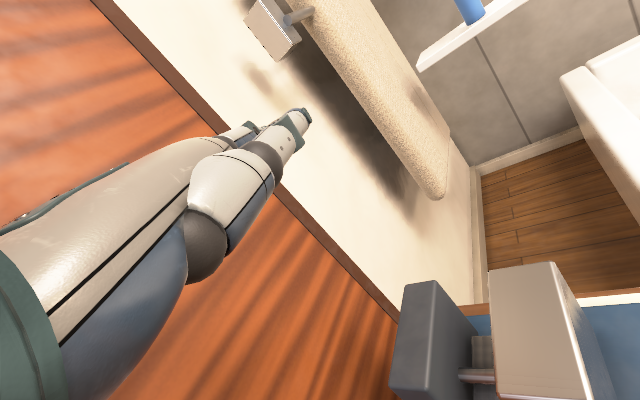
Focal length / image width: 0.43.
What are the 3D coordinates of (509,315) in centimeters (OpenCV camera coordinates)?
(19.1, 11.6, 29.1)

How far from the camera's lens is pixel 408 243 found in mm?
1105

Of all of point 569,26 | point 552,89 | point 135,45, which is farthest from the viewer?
point 552,89

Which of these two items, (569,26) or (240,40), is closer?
(240,40)

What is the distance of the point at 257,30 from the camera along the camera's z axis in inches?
27.09

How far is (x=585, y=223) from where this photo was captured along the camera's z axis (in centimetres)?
138.3

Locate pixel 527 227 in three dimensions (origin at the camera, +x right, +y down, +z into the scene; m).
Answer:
(1.133, 0.150, 1.576)

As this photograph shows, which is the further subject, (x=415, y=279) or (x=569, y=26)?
(x=569, y=26)

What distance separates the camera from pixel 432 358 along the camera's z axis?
0.316 m

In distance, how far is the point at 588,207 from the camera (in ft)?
4.698

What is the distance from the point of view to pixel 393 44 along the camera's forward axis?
3.806ft

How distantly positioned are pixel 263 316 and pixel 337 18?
830 millimetres

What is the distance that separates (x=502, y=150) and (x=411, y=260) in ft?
4.789

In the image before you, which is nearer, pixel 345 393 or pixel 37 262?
pixel 37 262

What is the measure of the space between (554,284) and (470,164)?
6.970 feet

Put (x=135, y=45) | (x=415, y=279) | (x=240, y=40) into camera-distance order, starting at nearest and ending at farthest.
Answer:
(x=135, y=45) < (x=240, y=40) < (x=415, y=279)

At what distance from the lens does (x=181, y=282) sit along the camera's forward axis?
0.069 m

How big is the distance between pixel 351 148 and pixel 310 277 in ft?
2.123

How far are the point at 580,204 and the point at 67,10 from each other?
2.003 m

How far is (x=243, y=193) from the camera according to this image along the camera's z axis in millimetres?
93

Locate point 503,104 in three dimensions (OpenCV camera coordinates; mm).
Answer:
(1177, -613, 1852)

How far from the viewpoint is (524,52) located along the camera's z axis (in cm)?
165.2

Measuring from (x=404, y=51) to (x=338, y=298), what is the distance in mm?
1825
